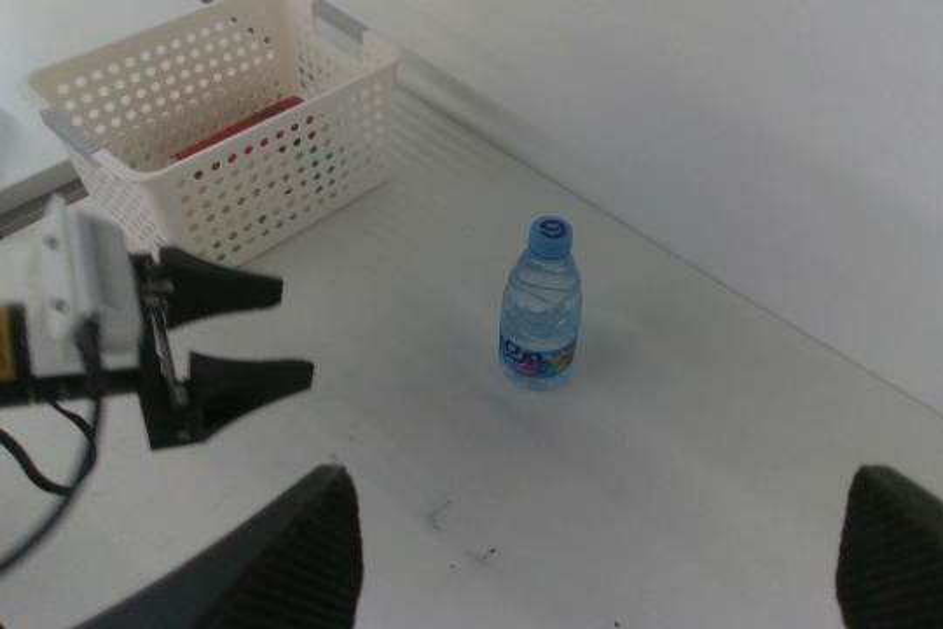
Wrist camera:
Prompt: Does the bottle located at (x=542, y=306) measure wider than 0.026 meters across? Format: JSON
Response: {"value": true}

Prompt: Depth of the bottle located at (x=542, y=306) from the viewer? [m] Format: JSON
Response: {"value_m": 0.588}

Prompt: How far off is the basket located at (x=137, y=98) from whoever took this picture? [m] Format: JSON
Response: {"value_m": 0.717}

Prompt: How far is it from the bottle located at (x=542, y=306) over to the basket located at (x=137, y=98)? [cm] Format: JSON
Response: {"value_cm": 43.3}

